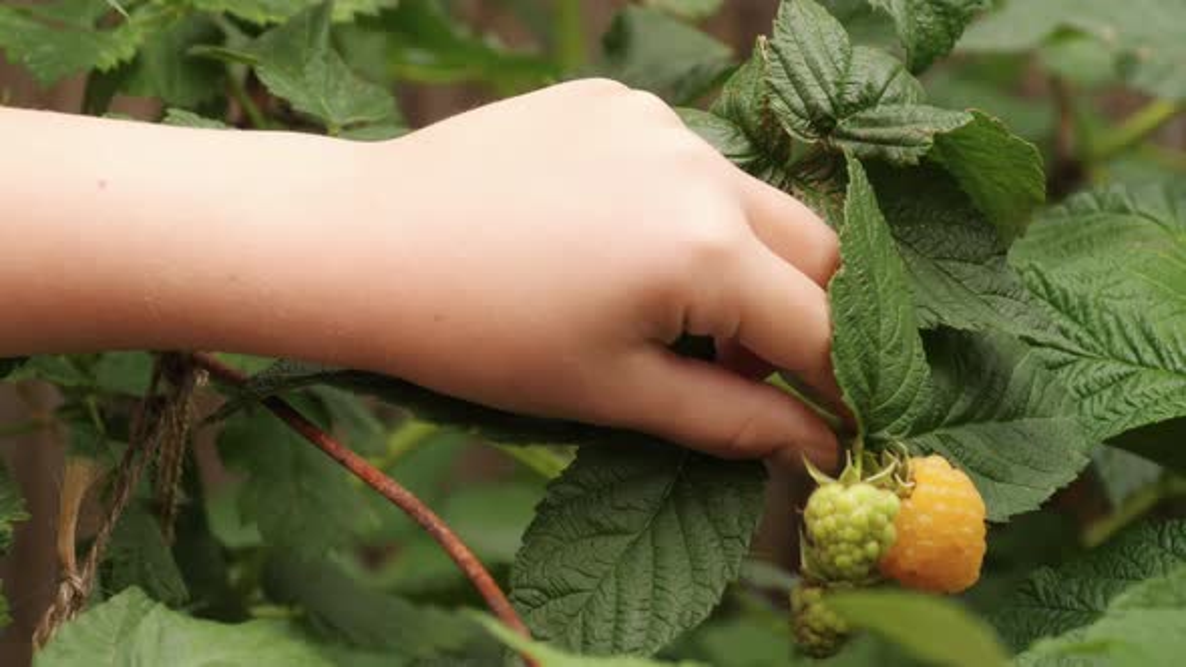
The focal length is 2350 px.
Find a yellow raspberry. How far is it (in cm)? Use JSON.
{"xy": [937, 531], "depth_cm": 37.2}
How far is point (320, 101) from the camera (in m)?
0.467
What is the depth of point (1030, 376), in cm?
41.2
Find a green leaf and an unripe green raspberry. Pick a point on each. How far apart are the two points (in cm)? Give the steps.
Green leaf: at (875, 320), depth: about 38.5 cm
Unripe green raspberry: at (849, 529), depth: about 36.8 cm
Gap in the image plane: about 3.3 cm
Depth gap = 38.5 - 36.8 = 1.7 cm
Distance = sqrt(gap in the image plane^2 + depth gap^2) = sqrt(3.3^2 + 1.7^2) = 3.7 cm
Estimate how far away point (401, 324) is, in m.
0.375
